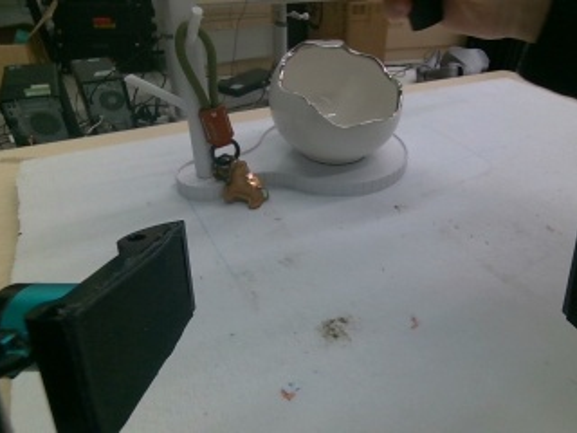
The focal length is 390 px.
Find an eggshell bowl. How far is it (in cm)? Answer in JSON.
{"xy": [334, 89], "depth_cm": 44.3}
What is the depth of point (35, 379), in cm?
22.2
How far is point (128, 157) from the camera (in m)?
0.426
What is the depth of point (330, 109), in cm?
44.8
